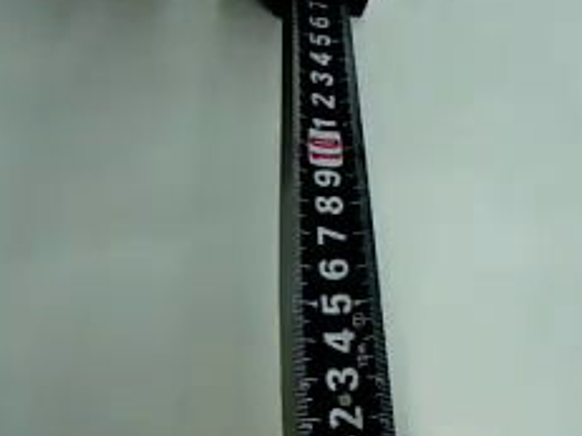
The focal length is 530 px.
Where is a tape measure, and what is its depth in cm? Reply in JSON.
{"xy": [338, 386], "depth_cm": 11.9}
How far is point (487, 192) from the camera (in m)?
0.171
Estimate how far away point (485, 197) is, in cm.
17.0
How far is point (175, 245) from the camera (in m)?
0.152
